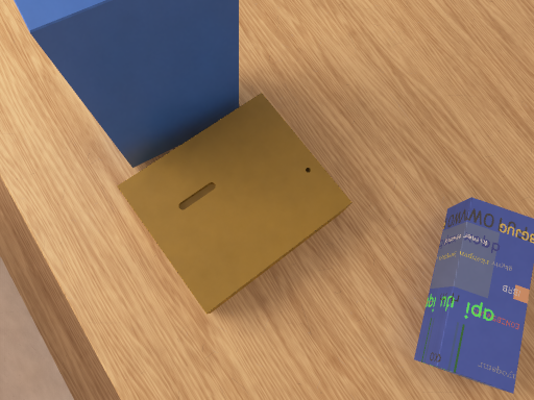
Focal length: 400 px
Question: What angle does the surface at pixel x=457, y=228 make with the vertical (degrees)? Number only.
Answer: 0

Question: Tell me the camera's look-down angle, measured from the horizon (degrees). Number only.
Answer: 74

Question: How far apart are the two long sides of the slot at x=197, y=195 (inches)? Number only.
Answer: 0.3

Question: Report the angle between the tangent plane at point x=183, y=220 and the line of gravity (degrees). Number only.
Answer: 90

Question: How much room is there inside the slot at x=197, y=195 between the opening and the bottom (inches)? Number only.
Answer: 0.2

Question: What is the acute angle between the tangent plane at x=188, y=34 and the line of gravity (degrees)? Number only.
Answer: 0

